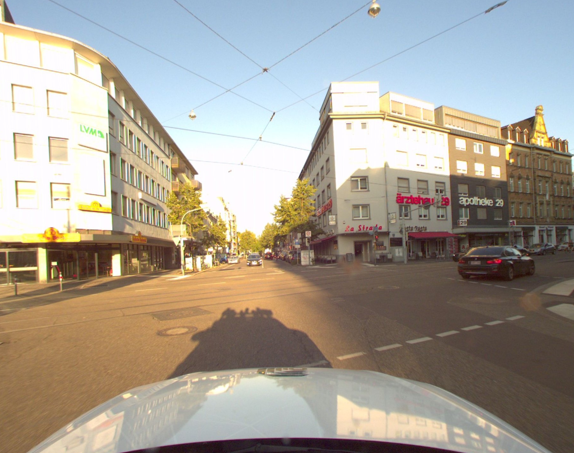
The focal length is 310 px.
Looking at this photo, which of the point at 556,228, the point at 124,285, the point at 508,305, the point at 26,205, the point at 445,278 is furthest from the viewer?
the point at 556,228

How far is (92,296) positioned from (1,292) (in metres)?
8.23

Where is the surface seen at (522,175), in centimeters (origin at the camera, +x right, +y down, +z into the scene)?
(3589, -756, 4895)

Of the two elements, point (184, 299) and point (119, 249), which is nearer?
point (184, 299)

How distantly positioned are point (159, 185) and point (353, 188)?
22000mm

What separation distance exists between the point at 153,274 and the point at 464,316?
2569 centimetres

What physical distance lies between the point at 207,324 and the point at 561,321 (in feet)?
22.7

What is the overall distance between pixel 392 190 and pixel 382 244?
6.19 meters

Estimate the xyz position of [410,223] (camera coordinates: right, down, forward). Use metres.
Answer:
(14.25, -0.20, 36.26)

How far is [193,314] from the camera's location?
739 centimetres

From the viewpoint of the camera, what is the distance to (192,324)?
6310 millimetres

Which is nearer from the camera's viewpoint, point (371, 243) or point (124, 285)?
point (124, 285)

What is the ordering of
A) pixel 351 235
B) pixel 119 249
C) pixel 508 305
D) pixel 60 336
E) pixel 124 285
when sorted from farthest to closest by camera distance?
pixel 351 235 > pixel 119 249 > pixel 124 285 > pixel 508 305 > pixel 60 336

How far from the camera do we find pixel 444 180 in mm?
39865

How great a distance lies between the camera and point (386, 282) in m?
13.1

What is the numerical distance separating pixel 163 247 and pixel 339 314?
105 feet

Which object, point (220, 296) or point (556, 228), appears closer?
point (220, 296)

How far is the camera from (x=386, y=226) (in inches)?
1353

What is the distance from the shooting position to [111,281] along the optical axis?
788 inches

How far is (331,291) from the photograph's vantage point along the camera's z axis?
1079cm

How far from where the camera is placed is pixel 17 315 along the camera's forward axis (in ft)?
26.9

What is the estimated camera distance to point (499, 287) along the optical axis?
34.6 ft

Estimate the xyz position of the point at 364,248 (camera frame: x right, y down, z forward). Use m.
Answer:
(9.02, 2.60, 36.10)
